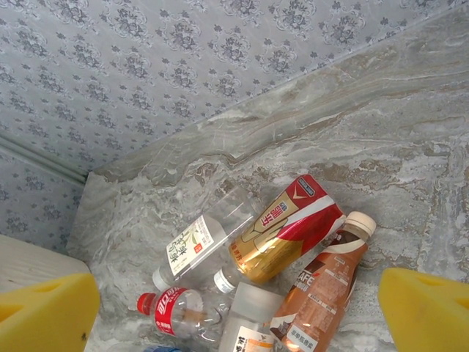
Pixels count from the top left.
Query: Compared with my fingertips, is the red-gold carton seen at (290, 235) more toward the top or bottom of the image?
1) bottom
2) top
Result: 2
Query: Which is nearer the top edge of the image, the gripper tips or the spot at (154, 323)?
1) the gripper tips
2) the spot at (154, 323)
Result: 1
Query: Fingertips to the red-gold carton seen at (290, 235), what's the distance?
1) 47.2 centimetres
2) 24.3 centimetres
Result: 2
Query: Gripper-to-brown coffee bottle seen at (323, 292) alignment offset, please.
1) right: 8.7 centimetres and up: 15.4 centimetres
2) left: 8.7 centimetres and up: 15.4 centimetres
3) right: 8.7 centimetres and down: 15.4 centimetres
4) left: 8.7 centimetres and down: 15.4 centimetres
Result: 3
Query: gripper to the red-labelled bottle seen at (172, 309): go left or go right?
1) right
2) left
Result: 2
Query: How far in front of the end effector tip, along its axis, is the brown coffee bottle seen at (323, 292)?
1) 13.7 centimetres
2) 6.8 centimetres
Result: 1
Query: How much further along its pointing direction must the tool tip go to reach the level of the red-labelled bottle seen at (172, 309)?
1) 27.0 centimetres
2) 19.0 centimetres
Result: 2
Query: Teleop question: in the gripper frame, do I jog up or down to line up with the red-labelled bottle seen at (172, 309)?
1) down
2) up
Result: 1
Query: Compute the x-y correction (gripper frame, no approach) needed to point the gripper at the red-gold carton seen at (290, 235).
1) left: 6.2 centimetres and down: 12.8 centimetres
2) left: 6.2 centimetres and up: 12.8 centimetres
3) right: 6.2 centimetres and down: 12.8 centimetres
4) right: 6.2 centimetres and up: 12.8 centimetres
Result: 3
